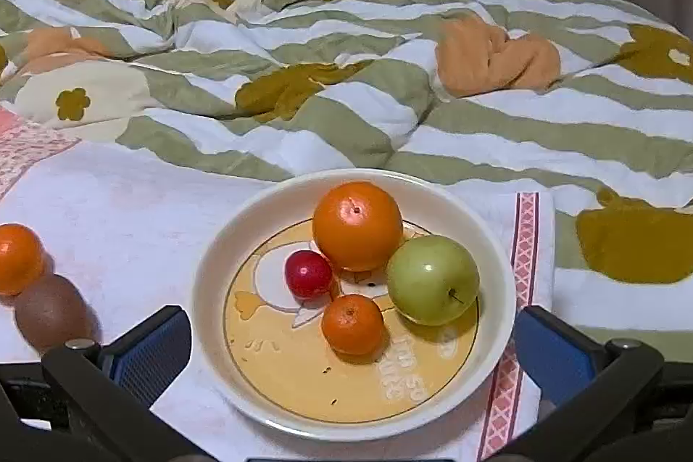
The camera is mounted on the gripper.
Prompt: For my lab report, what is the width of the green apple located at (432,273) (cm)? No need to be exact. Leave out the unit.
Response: 5

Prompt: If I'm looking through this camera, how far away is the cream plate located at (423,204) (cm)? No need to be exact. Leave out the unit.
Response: 38

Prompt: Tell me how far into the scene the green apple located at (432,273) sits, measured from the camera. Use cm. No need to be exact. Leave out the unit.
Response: 30

